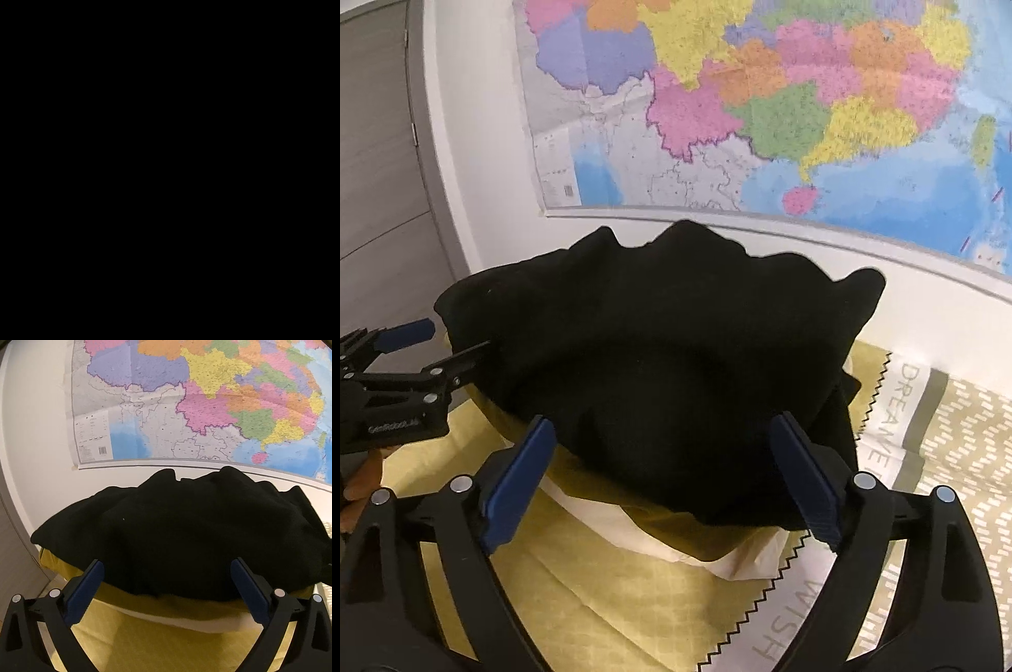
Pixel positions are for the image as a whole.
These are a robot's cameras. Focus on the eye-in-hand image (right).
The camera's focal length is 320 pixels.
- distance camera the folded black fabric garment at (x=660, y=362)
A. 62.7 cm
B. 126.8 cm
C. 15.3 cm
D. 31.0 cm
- C
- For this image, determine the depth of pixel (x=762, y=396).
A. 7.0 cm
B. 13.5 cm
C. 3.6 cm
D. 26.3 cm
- B
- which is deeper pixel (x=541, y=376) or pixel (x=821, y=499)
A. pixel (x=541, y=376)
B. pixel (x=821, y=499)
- A
